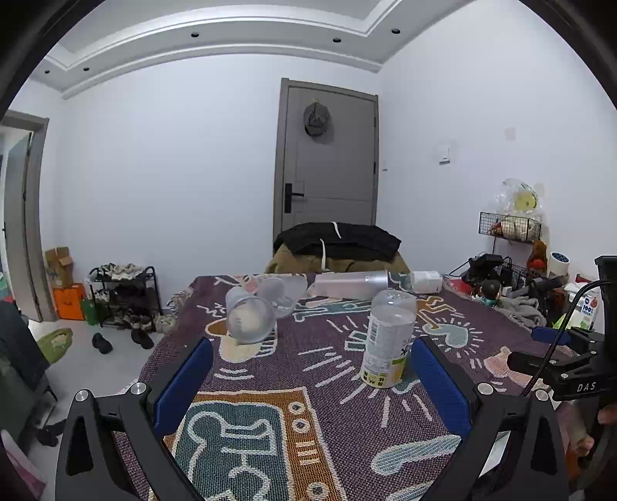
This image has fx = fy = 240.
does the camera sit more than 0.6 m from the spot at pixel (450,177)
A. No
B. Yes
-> B.
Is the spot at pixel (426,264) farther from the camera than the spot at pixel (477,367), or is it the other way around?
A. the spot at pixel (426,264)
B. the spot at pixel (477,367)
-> A.
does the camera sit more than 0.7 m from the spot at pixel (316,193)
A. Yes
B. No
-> A.
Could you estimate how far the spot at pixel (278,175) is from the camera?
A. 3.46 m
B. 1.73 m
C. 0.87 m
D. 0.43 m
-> B.
